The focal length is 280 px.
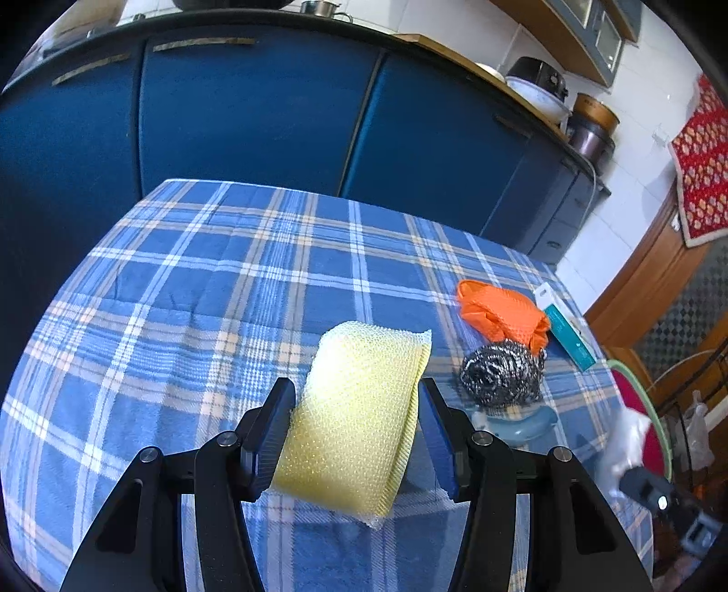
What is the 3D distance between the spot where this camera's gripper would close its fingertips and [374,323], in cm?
6.7

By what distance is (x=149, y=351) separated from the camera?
129mm

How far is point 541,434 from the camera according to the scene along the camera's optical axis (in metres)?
0.138

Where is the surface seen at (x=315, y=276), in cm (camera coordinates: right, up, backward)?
(-3.1, 2.6, -20.7)

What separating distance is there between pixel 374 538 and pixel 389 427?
0.059 metres

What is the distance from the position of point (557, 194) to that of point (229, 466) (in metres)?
1.103

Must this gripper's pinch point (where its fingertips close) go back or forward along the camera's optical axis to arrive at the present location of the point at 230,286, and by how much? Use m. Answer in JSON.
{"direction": "forward", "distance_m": 0.048}

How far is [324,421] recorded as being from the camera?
103mm

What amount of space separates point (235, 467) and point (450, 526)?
0.114 m

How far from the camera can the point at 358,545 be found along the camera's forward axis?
9.5 cm

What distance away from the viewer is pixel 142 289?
0.155 m

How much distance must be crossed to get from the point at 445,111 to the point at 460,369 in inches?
19.94

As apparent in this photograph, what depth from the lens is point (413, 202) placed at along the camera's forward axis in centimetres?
59.1

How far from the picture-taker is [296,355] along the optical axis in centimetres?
15.8

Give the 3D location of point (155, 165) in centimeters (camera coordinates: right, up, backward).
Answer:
(-32.6, 23.5, -32.1)

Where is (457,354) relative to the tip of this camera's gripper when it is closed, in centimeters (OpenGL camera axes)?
(7.1, 0.4, -5.9)

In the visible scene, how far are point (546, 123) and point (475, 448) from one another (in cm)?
78.1

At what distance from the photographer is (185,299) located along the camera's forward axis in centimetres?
16.1

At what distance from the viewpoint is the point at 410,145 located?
1.551 feet

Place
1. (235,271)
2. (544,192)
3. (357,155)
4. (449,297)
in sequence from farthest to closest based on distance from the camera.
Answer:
(544,192), (357,155), (449,297), (235,271)

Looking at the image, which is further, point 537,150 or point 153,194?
point 537,150

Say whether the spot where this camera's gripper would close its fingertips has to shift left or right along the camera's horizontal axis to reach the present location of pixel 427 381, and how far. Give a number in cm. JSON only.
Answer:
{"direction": "right", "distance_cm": 2.9}

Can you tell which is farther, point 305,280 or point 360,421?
point 305,280

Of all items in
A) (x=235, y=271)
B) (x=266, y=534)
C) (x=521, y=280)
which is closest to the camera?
(x=266, y=534)

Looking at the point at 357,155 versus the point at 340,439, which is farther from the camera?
the point at 357,155

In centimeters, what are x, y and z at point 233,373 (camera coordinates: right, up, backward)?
(-6.7, -3.3, -13.9)

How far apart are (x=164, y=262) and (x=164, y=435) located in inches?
5.24
